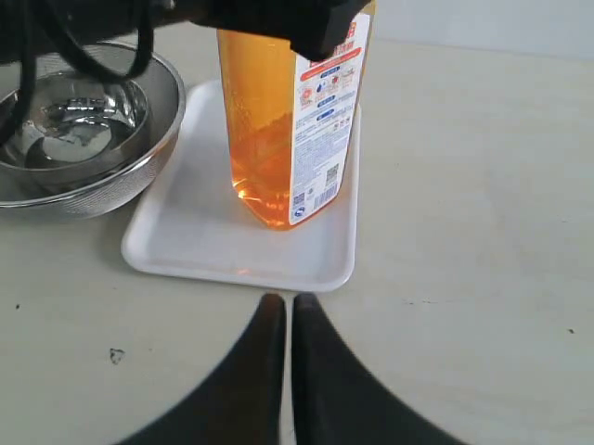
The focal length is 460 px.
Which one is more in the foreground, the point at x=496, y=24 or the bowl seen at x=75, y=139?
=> In the comparison between the point at x=496, y=24 and the bowl seen at x=75, y=139, the closer to the camera is the bowl seen at x=75, y=139.
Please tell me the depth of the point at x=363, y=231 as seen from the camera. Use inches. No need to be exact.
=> From the viewpoint of this photo, the point at x=363, y=231 is 16 inches away.
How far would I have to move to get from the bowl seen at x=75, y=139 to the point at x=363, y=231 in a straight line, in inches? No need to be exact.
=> A straight line from the bowl seen at x=75, y=139 to the point at x=363, y=231 would be 11 inches long.
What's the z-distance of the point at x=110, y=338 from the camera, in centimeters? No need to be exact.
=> The point at x=110, y=338 is at a depth of 34 centimeters.
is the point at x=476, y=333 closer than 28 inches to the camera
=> yep
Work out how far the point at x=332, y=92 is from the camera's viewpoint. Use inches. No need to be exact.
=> In this image, the depth of the point at x=332, y=92 is roughly 12 inches.
